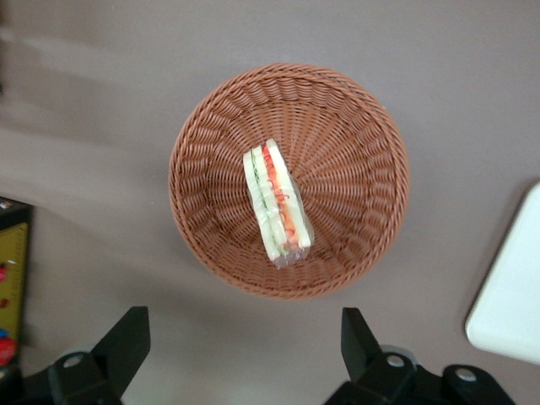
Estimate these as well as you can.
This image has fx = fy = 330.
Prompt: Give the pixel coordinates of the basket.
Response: <353, 126>

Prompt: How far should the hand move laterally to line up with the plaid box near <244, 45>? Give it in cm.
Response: Plaid box not found.

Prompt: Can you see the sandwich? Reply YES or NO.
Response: YES.

